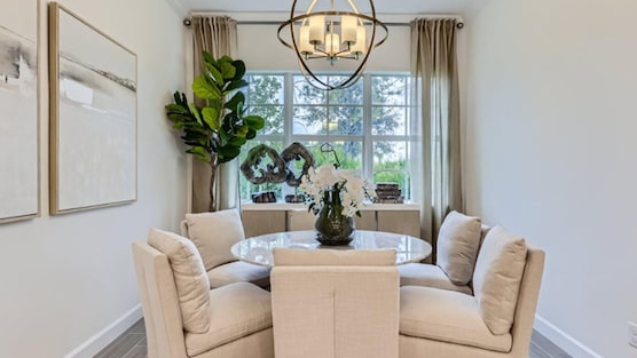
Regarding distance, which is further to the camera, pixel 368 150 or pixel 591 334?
pixel 368 150

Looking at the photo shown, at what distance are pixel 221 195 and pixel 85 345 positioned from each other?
6.36ft

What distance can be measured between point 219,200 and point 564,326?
126 inches

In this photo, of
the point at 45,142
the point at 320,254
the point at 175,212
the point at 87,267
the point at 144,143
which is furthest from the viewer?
the point at 175,212

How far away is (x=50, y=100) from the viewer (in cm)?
215

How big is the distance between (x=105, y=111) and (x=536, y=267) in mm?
2704

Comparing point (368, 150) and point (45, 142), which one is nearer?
point (45, 142)

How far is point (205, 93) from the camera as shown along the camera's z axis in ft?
12.4

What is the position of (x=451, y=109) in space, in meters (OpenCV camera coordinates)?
(1.44, -0.75, 4.16)

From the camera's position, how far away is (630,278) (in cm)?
201

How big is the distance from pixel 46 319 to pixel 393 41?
153 inches

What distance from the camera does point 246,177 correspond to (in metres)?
4.18

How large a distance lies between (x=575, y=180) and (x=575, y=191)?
7 centimetres

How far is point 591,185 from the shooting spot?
2.30 meters

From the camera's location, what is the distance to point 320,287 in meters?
1.57

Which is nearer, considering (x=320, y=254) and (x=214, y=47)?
(x=320, y=254)

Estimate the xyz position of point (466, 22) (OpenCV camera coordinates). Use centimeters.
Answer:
(161, -170, 419)

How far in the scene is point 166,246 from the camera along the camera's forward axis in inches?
69.0

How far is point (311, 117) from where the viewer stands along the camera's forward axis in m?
4.53

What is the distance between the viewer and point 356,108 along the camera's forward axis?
4.53 metres

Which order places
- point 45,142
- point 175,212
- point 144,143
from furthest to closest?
point 175,212 > point 144,143 > point 45,142

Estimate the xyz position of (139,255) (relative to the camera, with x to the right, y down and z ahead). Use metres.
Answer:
(-0.81, 0.35, 1.80)

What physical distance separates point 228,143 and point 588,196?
9.78 feet
